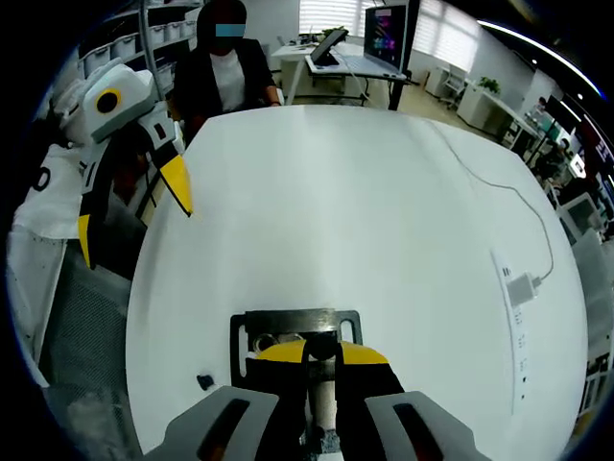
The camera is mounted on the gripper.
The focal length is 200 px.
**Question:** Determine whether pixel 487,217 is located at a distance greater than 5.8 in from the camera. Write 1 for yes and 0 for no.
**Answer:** 1

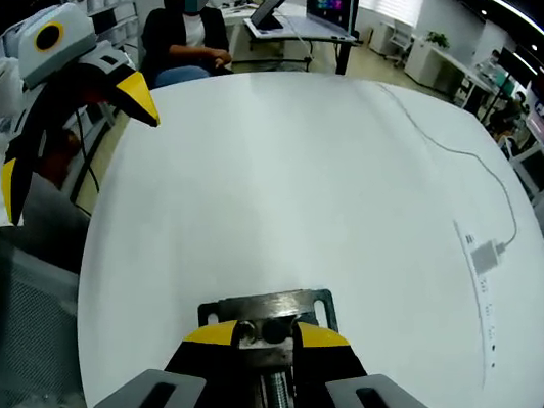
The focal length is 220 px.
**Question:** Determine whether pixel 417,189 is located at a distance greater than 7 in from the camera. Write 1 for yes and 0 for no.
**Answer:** 1

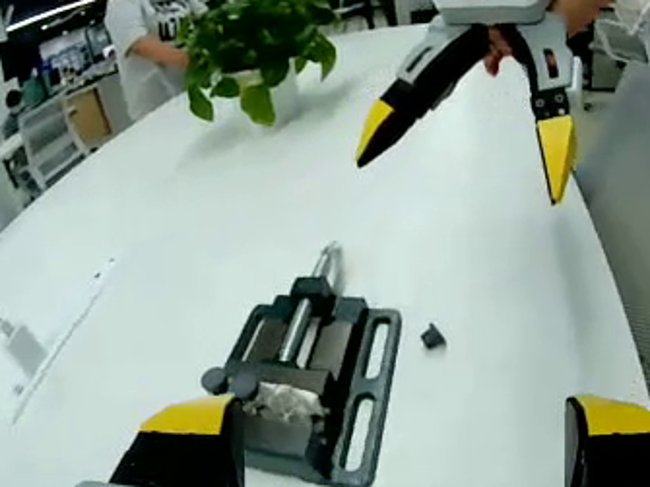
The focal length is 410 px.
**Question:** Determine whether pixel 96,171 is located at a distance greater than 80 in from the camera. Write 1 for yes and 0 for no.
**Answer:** 0

